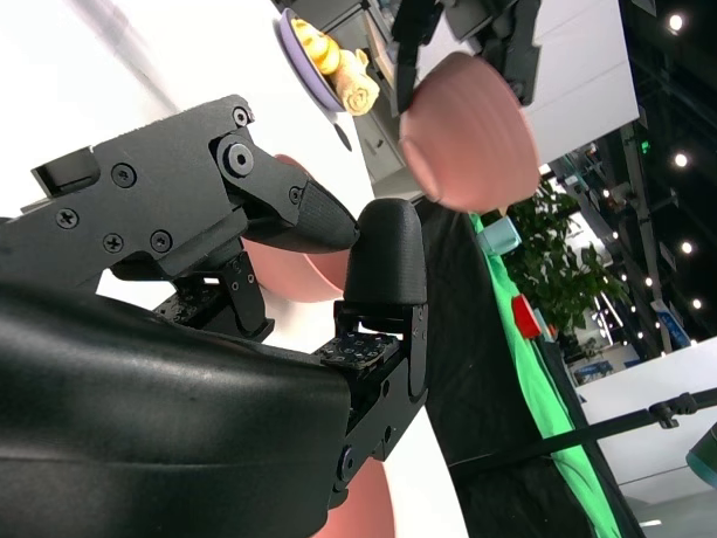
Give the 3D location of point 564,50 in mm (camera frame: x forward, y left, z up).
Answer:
(2137, -961, 1019)

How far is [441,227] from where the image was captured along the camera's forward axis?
1.150 metres

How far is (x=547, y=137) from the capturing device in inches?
94.83

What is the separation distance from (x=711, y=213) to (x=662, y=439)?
285.3 centimetres

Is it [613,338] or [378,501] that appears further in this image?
[613,338]

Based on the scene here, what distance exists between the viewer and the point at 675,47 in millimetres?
3203

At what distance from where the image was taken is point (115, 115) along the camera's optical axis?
0.293 m

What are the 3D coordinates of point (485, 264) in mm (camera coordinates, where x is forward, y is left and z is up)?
(1054, -291, 9)

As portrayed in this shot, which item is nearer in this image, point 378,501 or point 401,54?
point 378,501

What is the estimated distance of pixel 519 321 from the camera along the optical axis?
3.343 feet

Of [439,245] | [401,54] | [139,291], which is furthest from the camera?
[439,245]

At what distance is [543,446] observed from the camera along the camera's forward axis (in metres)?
0.805

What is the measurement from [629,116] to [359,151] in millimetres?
2150

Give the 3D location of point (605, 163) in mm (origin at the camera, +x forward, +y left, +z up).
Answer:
(4282, -2308, 991)

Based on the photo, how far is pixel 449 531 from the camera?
0.459 m

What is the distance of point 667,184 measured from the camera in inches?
162.31

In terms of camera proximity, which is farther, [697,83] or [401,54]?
[697,83]

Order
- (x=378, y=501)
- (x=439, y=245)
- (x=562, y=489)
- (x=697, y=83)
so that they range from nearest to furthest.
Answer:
(x=378, y=501) → (x=562, y=489) → (x=439, y=245) → (x=697, y=83)

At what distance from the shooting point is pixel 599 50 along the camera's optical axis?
215.1 cm

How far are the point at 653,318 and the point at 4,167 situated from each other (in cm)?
493.3

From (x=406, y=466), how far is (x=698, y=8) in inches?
145.07

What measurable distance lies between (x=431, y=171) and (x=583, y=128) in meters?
2.434

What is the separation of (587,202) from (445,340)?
3.934 meters
